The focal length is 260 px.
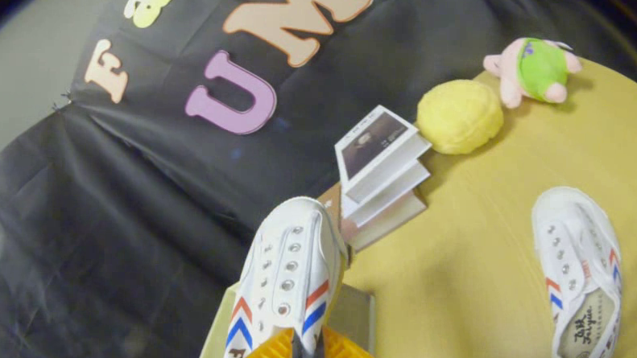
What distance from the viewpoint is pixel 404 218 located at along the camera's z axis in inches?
17.03

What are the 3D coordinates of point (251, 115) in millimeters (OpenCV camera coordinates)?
(-231, -265, 898)

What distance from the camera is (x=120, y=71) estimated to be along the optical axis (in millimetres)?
805

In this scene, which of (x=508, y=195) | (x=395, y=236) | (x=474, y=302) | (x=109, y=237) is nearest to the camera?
(x=474, y=302)

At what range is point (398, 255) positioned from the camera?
39.1cm

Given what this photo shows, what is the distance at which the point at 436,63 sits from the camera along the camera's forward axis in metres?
0.673

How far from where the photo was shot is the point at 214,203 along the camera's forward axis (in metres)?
1.042

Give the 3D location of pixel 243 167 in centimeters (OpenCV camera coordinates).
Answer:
(-29.5, -5.8, 102.5)

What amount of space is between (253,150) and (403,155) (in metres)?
0.688

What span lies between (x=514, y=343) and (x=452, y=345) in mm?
77

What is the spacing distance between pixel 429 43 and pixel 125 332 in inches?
53.85

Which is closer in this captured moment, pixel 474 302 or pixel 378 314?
pixel 474 302

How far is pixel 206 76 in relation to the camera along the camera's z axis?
0.823 m

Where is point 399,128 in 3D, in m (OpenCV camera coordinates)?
(0.141, -0.106, 0.445)

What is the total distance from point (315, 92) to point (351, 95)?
0.115 metres

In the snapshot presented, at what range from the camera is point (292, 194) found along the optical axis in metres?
1.071

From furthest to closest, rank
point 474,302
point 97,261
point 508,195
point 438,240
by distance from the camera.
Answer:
point 97,261, point 438,240, point 508,195, point 474,302

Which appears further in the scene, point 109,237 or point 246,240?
point 246,240

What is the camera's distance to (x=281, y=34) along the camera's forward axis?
70.9cm

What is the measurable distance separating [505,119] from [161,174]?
116.0 centimetres

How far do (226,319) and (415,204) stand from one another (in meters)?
0.388

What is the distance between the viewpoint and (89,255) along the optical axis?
61.0cm

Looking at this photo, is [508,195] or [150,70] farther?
[150,70]
